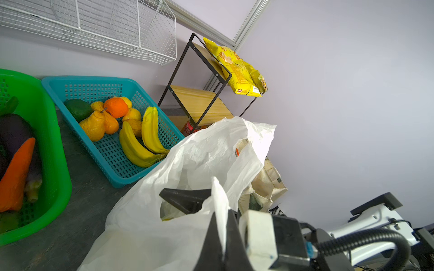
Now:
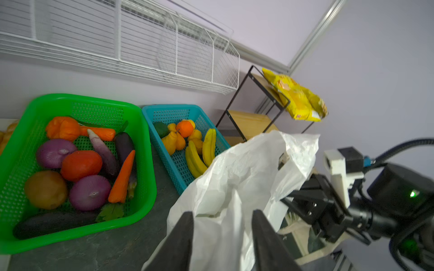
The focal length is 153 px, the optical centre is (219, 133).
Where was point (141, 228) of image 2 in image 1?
[56, 235]
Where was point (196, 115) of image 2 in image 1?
[132, 91]
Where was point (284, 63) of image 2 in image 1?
[229, 36]
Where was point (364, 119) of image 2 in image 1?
[295, 94]
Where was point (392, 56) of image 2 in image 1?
[316, 37]
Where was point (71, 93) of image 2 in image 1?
out of view
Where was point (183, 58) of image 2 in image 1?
[99, 12]
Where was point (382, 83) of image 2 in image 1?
[308, 62]
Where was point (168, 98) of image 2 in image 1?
[87, 68]
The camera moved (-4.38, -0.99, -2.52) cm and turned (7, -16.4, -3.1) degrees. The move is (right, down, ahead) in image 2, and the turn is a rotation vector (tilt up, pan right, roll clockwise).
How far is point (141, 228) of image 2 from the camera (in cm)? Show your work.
Match in image 1: (56, 235)
Lens distortion: small, but non-square pixels can throw off triangulation
Depth by eye ≈ 39.2 cm
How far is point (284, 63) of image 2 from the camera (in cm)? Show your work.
Match in image 1: (229, 36)
Lens distortion: small, but non-square pixels can throw off triangulation
Depth by eye ≈ 77.7 cm
